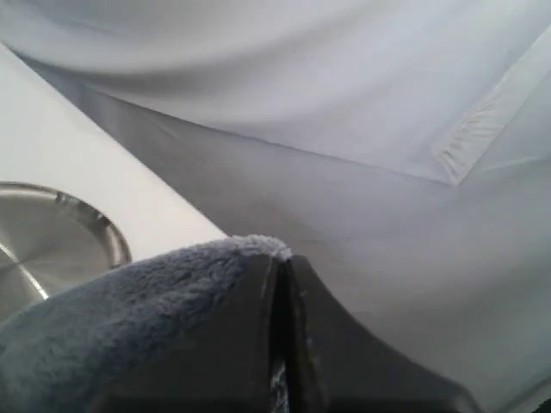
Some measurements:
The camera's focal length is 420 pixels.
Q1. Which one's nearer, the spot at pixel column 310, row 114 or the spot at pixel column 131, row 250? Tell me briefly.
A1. I'd say the spot at pixel column 131, row 250.

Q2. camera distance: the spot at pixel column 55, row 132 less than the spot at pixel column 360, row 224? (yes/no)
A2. Yes.

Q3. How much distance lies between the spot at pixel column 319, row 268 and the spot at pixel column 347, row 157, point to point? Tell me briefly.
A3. They're about 358 millimetres apart.

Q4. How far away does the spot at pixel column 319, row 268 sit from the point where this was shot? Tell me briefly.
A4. Its depth is about 1288 millimetres.

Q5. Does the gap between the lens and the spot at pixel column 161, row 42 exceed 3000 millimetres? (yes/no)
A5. No.

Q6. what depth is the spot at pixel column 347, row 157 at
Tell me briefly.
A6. 1148 millimetres, roughly.

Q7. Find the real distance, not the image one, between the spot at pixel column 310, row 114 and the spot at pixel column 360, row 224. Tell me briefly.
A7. That's roughly 338 millimetres.

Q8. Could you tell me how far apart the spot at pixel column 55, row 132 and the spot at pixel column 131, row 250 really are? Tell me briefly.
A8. Somewhere around 303 millimetres.

